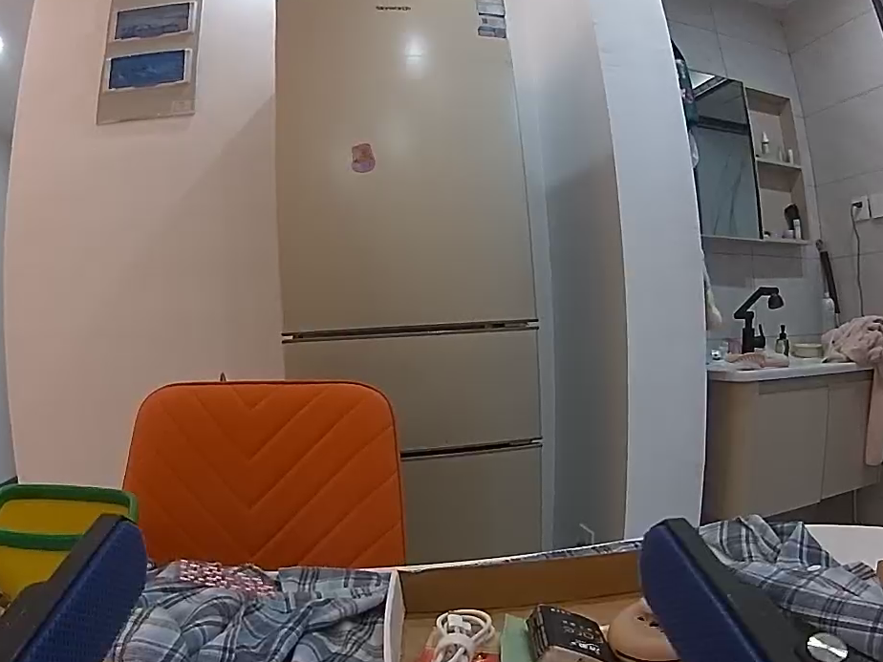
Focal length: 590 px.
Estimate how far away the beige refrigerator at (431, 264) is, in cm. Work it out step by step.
Real span ~ 50.7 cm
Opposite edges: (281, 272), (531, 260)
Span in pixels = sqrt((531 - 281)**2 + (272 - 260)**2) = 250 px
Distance from the camera = focal length * real span / span in pixels = 590 * 50.7 / 250 = 119.7 cm
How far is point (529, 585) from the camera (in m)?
0.435
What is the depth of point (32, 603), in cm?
7.5
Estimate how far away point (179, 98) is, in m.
1.578
